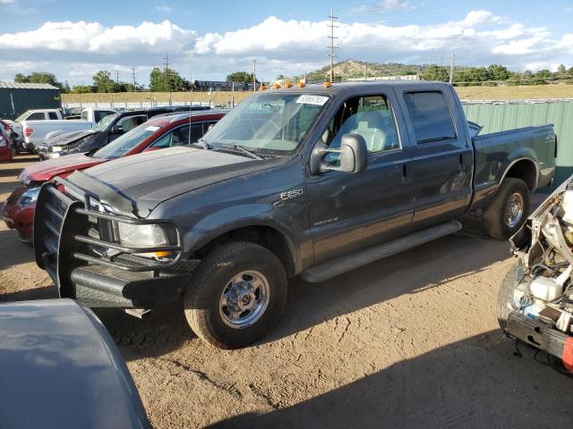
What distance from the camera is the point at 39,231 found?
13.1 ft

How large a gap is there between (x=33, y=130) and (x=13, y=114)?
1868 centimetres

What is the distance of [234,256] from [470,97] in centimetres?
3858

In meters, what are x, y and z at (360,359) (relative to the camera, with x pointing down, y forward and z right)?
(1.11, 3.53, 0.56)

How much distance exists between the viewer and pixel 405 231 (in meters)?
4.80

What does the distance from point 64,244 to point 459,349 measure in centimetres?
309

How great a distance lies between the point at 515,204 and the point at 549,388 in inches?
141

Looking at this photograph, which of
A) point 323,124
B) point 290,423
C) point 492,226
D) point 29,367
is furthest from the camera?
point 492,226

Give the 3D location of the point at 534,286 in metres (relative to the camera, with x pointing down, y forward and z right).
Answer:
(0.50, 3.21, 1.72)

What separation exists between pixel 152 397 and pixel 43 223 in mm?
1882

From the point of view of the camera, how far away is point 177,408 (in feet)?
9.84

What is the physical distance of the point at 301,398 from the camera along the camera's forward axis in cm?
310

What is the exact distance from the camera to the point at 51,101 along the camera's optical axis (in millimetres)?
33969

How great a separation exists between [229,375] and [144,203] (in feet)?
4.50

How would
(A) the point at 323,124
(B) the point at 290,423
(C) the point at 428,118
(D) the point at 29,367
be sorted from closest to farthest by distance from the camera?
1. (D) the point at 29,367
2. (B) the point at 290,423
3. (A) the point at 323,124
4. (C) the point at 428,118

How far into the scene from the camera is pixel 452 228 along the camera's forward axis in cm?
530

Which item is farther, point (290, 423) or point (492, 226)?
point (492, 226)

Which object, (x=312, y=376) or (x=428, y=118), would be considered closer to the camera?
(x=312, y=376)

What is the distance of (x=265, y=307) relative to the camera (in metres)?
3.72

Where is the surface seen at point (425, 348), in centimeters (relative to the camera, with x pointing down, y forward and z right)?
(106, 366, 110)

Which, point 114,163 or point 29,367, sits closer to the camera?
point 29,367

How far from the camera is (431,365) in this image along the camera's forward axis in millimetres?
3434

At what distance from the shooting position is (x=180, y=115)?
306 inches
